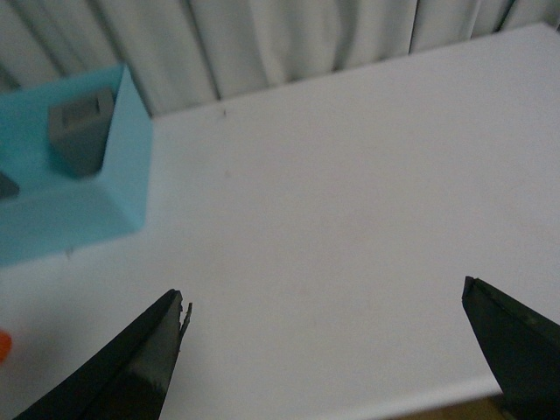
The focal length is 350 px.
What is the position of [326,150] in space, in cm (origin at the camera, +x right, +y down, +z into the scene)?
(6.4, -8.7, 48.0)

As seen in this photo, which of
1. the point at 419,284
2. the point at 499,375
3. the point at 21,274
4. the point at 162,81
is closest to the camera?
the point at 499,375

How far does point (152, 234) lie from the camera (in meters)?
0.43

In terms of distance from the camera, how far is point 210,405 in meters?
0.30

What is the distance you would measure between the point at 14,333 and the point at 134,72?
373 mm

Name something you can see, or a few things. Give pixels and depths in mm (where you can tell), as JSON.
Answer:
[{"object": "blue box", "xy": [61, 211]}, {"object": "orange cylinder", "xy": [4, 346], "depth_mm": 361}]

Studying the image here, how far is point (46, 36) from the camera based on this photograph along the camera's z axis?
1.514ft

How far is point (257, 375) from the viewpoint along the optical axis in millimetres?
313

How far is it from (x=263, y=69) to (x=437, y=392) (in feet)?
1.60

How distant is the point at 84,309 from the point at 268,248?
214 millimetres

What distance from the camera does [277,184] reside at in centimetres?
45.6

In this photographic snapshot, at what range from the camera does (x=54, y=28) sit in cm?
45.8

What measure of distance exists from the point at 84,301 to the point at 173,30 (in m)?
0.37

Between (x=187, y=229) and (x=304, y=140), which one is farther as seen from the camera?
(x=304, y=140)

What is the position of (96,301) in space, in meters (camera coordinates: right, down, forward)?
(-0.205, 0.098, 0.387)

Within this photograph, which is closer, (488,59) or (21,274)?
(21,274)

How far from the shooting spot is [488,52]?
1.848 feet

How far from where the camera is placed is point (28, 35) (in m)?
0.45
